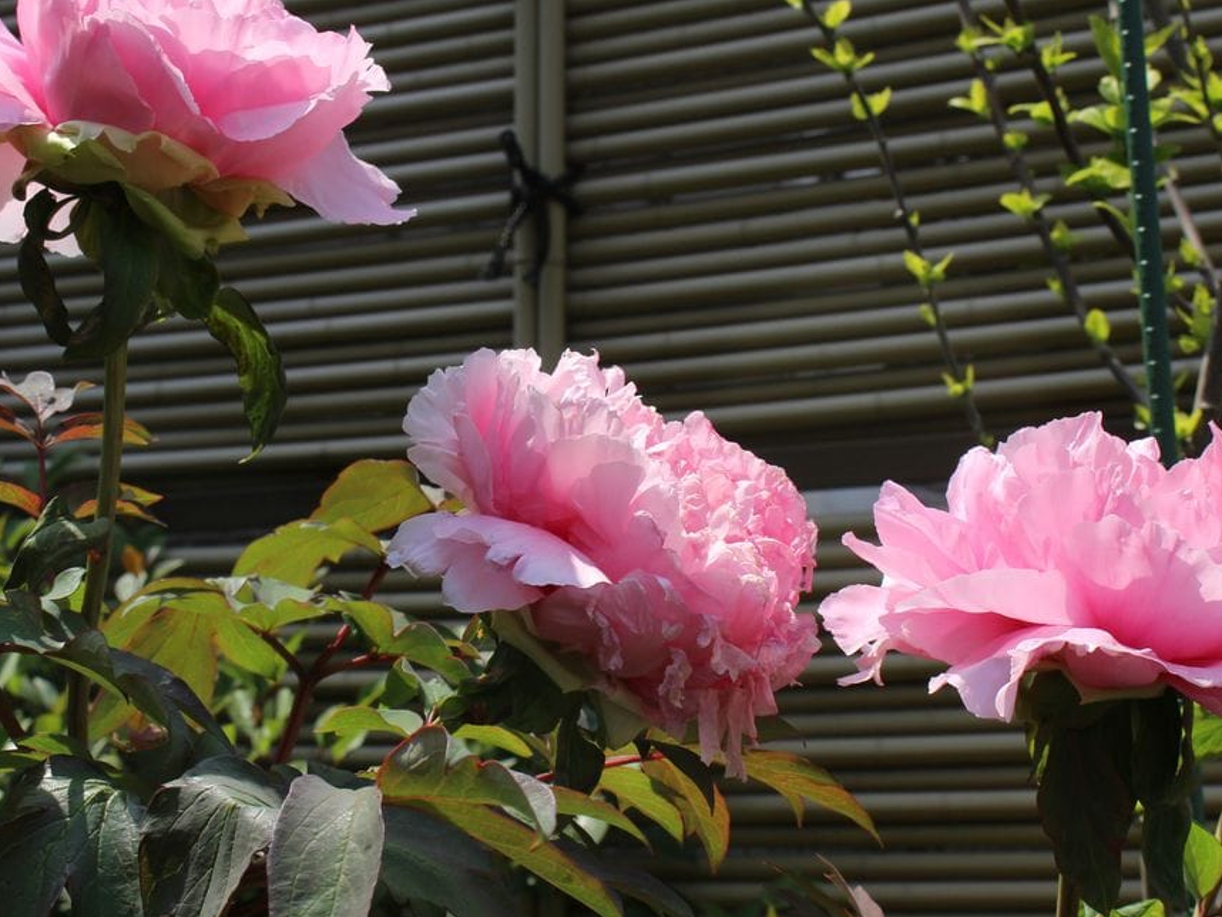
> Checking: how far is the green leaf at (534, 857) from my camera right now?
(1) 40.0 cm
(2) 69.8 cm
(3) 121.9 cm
2
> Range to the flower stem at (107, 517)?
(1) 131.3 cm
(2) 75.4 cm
2
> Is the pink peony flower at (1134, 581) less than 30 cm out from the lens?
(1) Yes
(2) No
2
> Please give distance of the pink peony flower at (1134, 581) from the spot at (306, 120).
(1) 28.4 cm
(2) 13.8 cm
1
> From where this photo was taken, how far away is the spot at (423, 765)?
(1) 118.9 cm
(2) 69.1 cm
2
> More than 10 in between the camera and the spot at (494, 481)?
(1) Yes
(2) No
1
